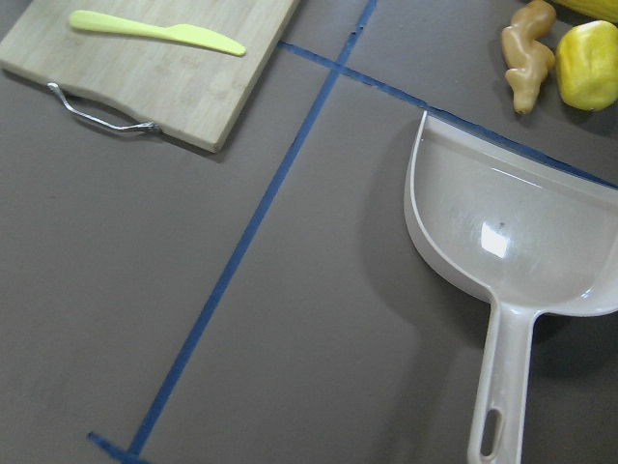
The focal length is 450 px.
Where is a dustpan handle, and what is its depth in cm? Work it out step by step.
Position in the image: (503, 384)
Edge pixels: (479, 382), (526, 388)
Size in the image = √((526 − 479)² + (388 − 382)²) = 47 px
True size ≈ 3.4 cm
Distance = focal length × true size / size in the image = 450 × 3.4 / 47 = 32.6 cm
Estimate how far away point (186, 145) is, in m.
0.435
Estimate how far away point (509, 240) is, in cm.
41.6
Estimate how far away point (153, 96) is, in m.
0.437
